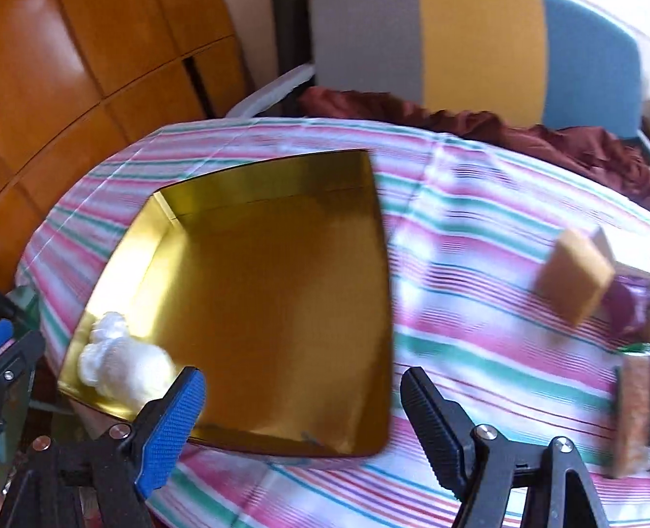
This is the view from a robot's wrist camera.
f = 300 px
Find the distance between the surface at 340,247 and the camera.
Roughly 285 millimeters.

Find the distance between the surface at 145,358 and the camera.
Roughly 189 millimeters.

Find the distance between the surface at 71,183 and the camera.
Roughly 650 millimeters.

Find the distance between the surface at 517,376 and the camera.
Roughly 180 millimeters.

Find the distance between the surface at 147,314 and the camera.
Roughly 272 millimeters.

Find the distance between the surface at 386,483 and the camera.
Roughly 150 millimeters.

